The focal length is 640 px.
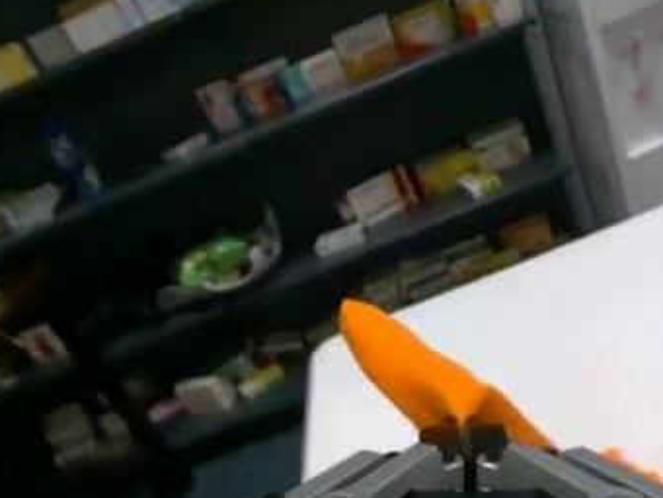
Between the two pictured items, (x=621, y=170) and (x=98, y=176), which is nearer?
(x=621, y=170)

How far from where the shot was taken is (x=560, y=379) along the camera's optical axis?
1.624 ft

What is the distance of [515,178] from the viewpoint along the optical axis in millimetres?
1636

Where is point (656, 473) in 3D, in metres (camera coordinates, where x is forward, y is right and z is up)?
(0.385, 0.211, -0.146)

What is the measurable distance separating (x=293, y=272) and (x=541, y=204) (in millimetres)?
747

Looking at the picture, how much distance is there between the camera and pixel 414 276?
1865 mm

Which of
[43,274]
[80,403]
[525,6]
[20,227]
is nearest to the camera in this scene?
[525,6]

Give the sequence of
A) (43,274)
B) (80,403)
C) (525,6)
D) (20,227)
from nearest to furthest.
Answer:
(525,6)
(43,274)
(20,227)
(80,403)

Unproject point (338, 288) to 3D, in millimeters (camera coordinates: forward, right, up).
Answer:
(1967, 26, -119)

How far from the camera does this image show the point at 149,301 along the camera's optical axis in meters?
1.869

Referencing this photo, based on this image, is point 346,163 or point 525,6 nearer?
point 525,6

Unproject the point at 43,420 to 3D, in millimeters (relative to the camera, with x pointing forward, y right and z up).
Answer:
(2151, -896, -544)

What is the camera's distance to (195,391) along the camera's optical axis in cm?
194.4

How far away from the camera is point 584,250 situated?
630 mm

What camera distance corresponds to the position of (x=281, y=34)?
1.727 m

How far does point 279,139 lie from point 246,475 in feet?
3.084

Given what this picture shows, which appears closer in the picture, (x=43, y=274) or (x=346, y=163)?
(x=43, y=274)

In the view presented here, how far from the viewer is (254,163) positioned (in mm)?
1854

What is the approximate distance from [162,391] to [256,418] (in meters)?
0.345

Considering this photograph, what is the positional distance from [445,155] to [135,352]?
3.271 feet

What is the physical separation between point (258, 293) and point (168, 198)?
407 mm

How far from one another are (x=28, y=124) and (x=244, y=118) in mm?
566

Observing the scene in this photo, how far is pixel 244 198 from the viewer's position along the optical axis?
189.8cm
